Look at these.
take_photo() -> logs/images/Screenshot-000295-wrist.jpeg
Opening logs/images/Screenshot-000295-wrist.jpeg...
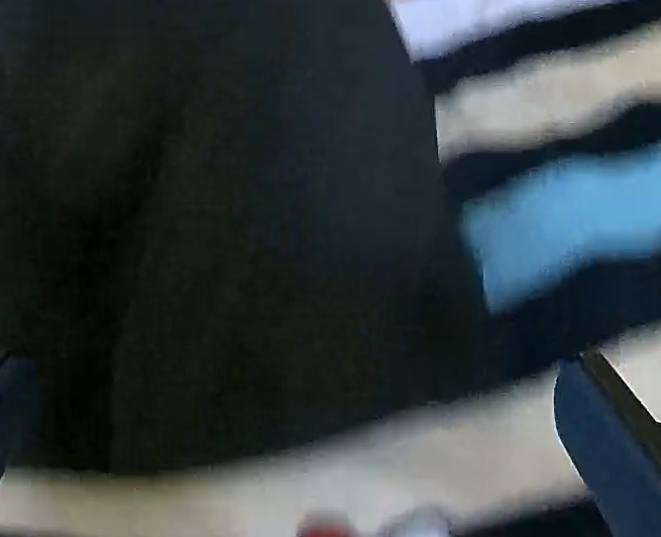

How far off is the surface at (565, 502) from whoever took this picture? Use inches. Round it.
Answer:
7in
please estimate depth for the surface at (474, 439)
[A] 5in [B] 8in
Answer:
B
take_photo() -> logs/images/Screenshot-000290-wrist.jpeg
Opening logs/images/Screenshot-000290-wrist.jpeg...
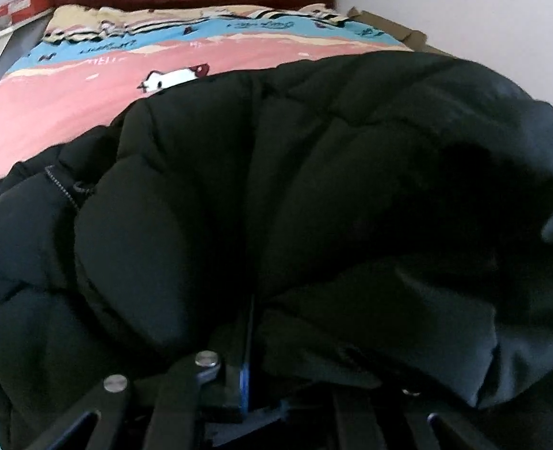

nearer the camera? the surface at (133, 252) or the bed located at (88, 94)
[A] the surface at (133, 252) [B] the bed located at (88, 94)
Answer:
A
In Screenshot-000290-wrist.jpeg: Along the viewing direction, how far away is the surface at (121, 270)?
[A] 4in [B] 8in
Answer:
A
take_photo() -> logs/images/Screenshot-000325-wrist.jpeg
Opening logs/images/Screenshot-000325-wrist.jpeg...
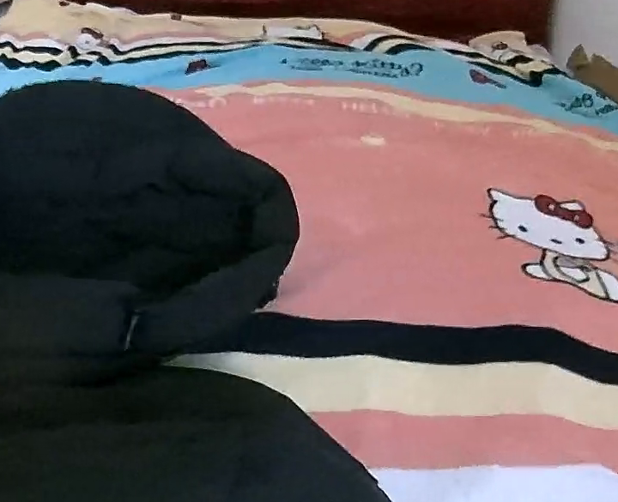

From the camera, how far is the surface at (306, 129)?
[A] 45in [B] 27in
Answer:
B
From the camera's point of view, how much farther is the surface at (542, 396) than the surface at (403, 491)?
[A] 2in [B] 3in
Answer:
A
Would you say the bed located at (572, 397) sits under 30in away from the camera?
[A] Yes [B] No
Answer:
A
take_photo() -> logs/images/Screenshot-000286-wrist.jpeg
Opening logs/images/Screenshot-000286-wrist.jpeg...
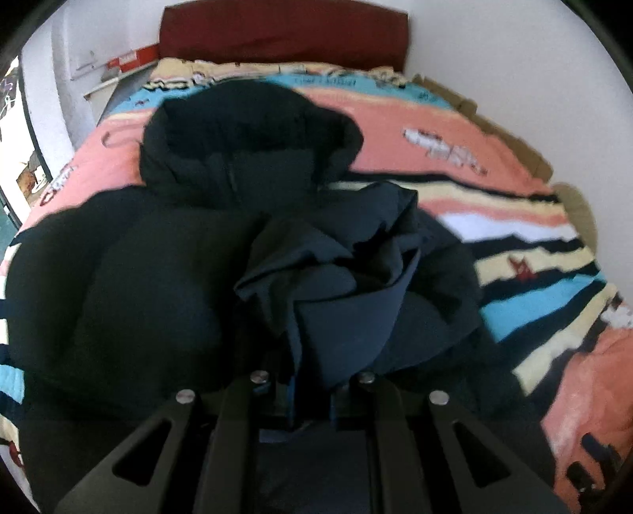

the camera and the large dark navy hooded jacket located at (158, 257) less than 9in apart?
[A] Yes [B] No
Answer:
A
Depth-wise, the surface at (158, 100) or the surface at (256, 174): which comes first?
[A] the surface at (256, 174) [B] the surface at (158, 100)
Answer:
A
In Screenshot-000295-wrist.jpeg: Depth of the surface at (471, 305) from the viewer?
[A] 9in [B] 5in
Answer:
A
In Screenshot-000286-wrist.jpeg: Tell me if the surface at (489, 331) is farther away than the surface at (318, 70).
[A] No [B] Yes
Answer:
A
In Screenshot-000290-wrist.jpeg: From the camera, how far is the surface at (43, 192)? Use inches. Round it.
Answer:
5in
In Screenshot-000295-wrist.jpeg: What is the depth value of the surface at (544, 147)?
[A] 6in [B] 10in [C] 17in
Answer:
B
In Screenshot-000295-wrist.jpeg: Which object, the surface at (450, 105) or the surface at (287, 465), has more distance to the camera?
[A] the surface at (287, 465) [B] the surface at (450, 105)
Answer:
B
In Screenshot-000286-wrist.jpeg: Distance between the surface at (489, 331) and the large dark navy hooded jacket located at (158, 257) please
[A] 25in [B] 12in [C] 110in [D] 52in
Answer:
B
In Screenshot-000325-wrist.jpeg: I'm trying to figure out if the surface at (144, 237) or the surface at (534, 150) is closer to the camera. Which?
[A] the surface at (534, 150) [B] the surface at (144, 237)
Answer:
B
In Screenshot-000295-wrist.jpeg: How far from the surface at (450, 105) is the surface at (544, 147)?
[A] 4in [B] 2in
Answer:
B
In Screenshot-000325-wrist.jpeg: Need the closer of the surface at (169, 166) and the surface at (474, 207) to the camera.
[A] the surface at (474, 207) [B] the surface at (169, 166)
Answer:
B
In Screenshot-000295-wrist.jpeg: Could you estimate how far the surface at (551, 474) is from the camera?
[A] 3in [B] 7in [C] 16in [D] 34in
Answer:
B
